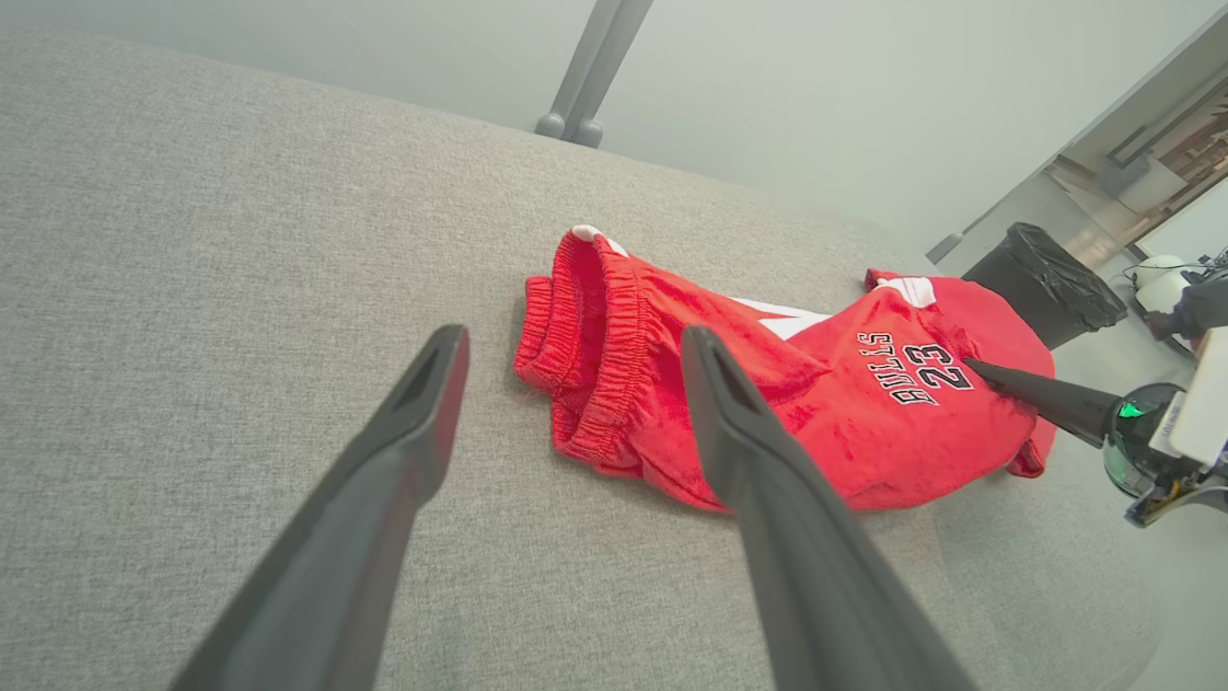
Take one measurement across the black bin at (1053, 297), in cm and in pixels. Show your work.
Actual size ~ 25.0 cm
Opposite edges: (994, 247), (1093, 331)
Apparent size = sqrt((1093 - 994)**2 + (331 - 247)**2) = 130 px
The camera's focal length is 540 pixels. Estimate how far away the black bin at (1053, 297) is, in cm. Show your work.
Depth = focal length * actual size / apparent size = 540 * 25.0 / 130 = 103.8 cm
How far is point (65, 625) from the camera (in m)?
0.158
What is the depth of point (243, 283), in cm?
24.9
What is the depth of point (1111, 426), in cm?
27.7
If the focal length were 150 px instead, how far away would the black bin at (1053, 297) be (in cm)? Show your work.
Depth = focal length * actual size / apparent size = 150 * 25.0 / 130 = 28.8 cm
